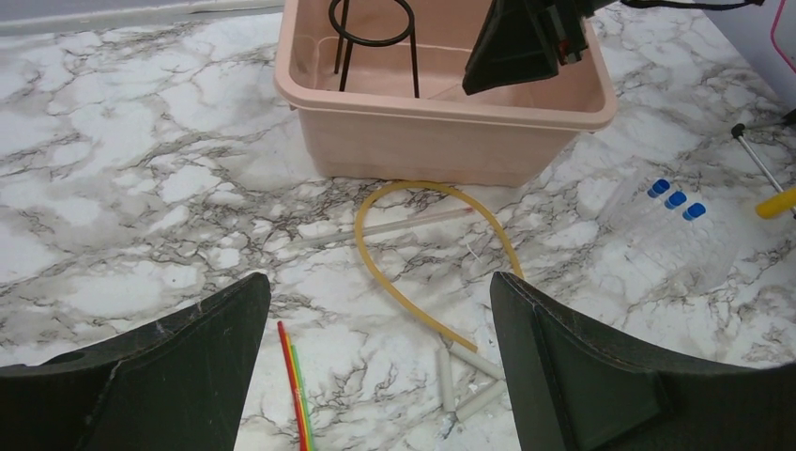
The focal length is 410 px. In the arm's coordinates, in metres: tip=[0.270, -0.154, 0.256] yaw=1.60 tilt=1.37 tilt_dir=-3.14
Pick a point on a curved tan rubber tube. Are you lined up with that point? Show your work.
Curved tan rubber tube: at (402, 185)
Spot straight below the gripper: (357, 380)
Error right in the image ≈ 0.040 m
Error up in the image ≈ 0.205 m
Image right, in the arm's axes = (cos(yaw), sin(yaw)) = (cos(1.60), sin(1.60)) = (-0.029, 1.000)
Image up, in the arm's axes = (-sin(yaw), cos(yaw)) = (-1.000, -0.029)
Move = error right * image right + error up * image up = 0.040 * (-0.029, 1.000) + 0.205 * (-1.000, -0.029) = (-0.206, 0.034) m
Goal = tip + move = (0.270, -0.154) + (-0.206, 0.034) = (0.064, -0.120) m
Length of the move = sqrt((-0.206)^2 + 0.034^2) = 0.209 m
Lined up (within 0.02 m)? 0.209 >= 0.02, so no
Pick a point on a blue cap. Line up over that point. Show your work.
Blue cap: at (695, 210)
Spot straight below the gripper: (357, 380)
Error right in the image ≈ 0.312 m
Error up in the image ≈ 0.143 m
Image right, in the arm's axes = (cos(yaw), sin(yaw)) = (cos(1.60), sin(1.60)) = (-0.029, 1.000)
Image up, in the arm's axes = (-sin(yaw), cos(yaw)) = (-1.000, -0.029)
Move = error right * image right + error up * image up = 0.312 * (-0.029, 1.000) + 0.143 * (-1.000, -0.029) = (-0.152, 0.308) m
Goal = tip + move = (0.270, -0.154) + (-0.152, 0.308) = (0.118, 0.154) m
Length of the move = sqrt((-0.152)^2 + 0.308^2) = 0.343 m
Lined up before the move (within 0.02 m)? 0.343 >= 0.02, so no
